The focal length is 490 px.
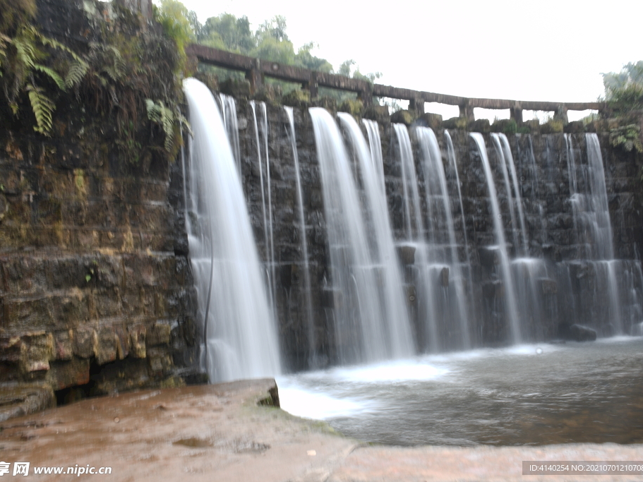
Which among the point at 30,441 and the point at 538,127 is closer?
the point at 30,441

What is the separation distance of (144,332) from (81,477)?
3353 mm

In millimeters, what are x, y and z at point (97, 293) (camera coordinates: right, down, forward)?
(-2672, 630, 5846)

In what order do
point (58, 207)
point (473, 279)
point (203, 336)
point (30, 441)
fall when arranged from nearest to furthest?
point (30, 441)
point (58, 207)
point (203, 336)
point (473, 279)

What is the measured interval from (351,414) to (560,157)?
12253 millimetres

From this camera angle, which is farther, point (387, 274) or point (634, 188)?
point (634, 188)

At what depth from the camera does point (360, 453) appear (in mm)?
3264

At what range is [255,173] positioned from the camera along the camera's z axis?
9.88 m

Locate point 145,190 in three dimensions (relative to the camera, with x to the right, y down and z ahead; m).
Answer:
(-2.40, -0.68, 6.68)

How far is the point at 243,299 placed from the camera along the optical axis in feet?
28.0

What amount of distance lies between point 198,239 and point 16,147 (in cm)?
331

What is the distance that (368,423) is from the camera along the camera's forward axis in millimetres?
5865

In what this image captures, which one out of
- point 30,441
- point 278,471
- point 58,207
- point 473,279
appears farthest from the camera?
point 473,279

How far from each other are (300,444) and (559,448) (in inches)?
69.8

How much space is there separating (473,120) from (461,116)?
0.55 m

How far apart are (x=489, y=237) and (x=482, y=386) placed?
22.1 ft

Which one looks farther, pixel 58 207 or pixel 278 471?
pixel 58 207

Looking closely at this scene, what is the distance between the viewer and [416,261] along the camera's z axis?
12.3m

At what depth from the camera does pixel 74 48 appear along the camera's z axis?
6152 mm

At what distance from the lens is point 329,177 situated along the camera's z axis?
35.7 feet

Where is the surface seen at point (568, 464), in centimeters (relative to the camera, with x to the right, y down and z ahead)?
(148, 134, 292)

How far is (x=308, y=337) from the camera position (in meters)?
10.0

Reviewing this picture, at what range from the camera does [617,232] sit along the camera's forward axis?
14837 mm
